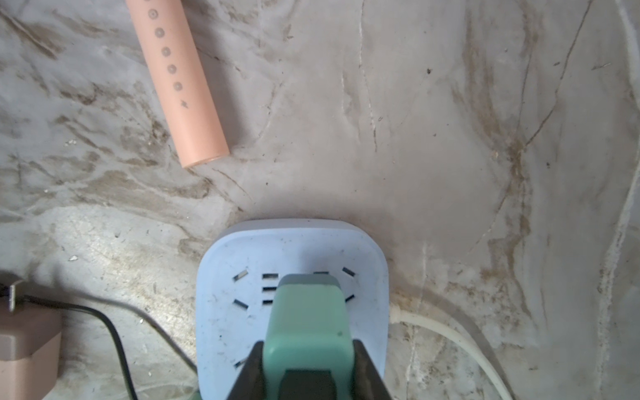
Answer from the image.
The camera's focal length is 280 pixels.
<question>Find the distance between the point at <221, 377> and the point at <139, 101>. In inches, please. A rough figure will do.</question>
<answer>5</answer>
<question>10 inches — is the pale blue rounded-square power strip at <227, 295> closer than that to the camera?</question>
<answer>Yep.</answer>
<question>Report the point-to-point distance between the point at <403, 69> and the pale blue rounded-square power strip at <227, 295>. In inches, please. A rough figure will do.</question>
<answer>6</answer>
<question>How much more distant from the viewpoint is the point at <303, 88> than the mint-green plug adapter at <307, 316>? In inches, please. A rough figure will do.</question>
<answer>3</answer>
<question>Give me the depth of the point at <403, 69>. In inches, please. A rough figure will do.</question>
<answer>6</answer>
